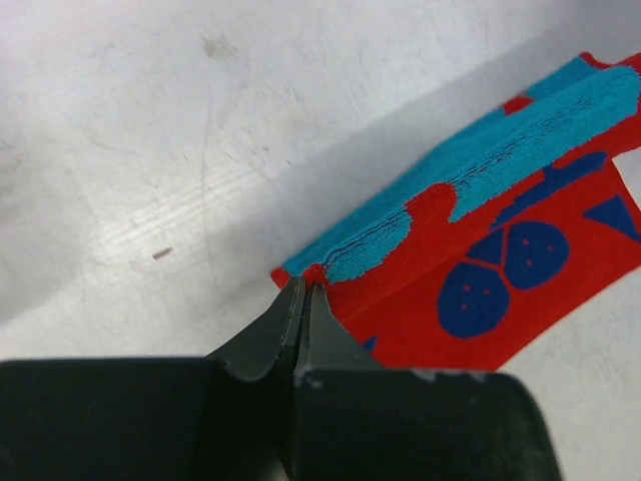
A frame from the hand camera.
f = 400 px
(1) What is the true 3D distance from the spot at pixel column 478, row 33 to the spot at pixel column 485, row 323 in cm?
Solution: 20.4cm.
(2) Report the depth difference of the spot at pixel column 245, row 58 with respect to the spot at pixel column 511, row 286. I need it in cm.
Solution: -4.0cm.
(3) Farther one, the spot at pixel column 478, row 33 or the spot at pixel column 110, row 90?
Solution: The spot at pixel column 478, row 33.
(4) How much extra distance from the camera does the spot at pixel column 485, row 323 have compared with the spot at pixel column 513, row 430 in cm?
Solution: 25.0cm.
